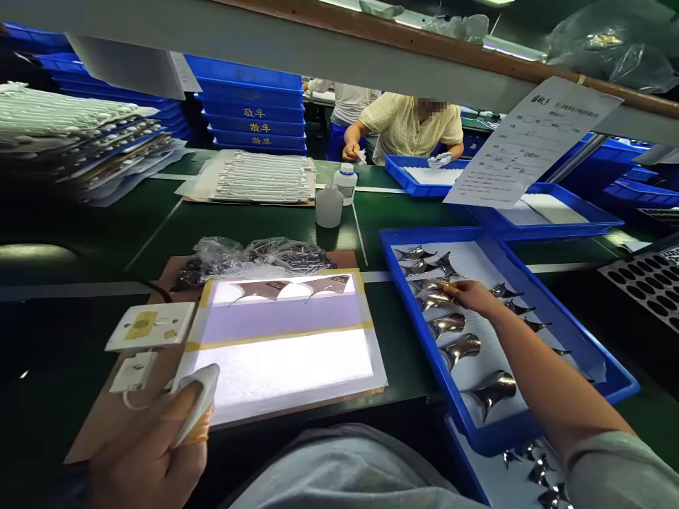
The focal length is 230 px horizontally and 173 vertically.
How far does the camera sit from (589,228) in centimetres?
67.1

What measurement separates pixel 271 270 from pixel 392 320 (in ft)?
1.009

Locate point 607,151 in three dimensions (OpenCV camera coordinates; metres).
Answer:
(1.122, -0.580, 0.751)

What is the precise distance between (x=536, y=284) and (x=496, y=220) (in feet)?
0.889

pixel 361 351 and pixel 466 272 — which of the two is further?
pixel 466 272

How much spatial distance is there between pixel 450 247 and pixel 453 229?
7.8 cm

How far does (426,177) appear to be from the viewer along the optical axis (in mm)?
1040

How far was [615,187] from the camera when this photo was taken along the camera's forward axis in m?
0.917

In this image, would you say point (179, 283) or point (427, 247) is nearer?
point (179, 283)

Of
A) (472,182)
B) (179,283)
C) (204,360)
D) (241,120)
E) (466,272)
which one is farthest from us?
(241,120)

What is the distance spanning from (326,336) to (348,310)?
0.071 metres

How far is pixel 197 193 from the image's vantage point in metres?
0.776

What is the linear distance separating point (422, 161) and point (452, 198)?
0.949m

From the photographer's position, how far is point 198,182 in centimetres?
81.7

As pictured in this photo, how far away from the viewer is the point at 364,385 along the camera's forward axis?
36.6 centimetres

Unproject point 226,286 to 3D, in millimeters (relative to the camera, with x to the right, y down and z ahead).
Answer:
(-213, 81, 489)

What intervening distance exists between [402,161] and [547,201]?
0.683 metres

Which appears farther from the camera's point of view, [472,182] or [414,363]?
[414,363]

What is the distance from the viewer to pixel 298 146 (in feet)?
3.481

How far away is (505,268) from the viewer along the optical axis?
56.7 centimetres

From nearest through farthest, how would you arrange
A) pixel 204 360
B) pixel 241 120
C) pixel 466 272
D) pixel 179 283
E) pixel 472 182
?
pixel 472 182 < pixel 204 360 < pixel 179 283 < pixel 466 272 < pixel 241 120

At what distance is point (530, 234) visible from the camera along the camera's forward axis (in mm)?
640

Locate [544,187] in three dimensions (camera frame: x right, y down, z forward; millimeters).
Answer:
(947, -412, 884)
